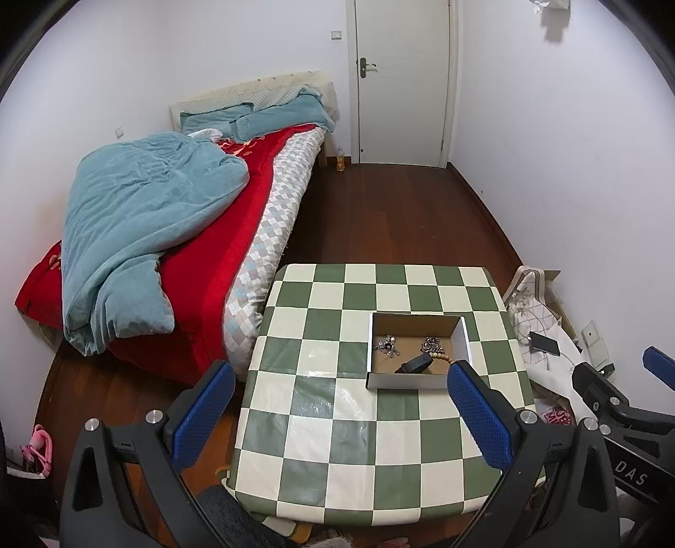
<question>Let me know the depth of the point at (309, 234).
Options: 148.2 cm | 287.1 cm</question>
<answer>148.2 cm</answer>
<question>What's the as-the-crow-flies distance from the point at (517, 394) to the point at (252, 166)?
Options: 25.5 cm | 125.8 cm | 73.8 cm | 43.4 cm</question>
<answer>125.8 cm</answer>
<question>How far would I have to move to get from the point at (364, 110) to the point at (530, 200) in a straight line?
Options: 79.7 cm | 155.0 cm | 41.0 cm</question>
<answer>155.0 cm</answer>
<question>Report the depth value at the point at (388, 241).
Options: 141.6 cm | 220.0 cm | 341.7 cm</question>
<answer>141.6 cm</answer>
